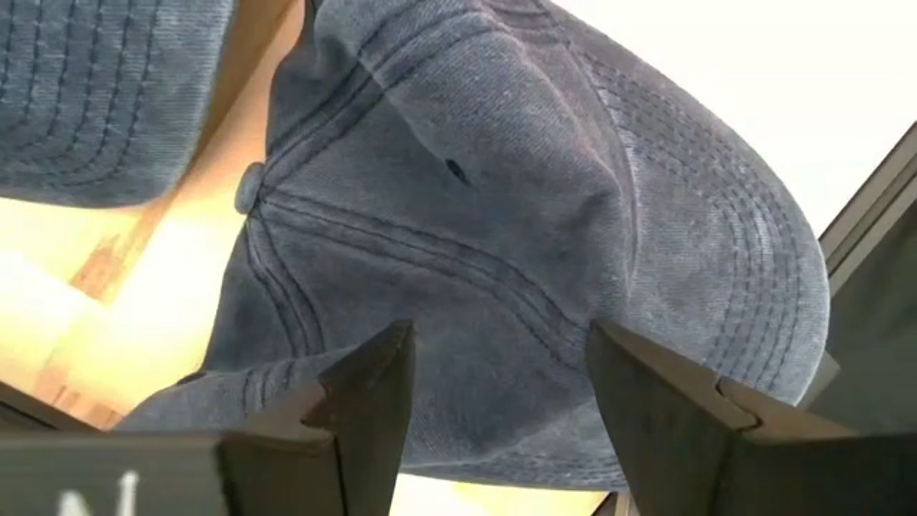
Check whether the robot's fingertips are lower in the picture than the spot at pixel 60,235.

Yes.

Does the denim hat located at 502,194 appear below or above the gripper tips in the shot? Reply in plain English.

In the shot, the denim hat located at 502,194 is above the gripper tips.

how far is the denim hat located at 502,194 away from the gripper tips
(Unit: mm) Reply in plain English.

Straight-line range from the fingertips to the denim hat located at 502,194: 45 mm.

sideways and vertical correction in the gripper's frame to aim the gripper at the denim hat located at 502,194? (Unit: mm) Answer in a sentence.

The alignment correction needed for the denim hat located at 502,194 in the gripper's own frame is 1 mm right and 28 mm up.

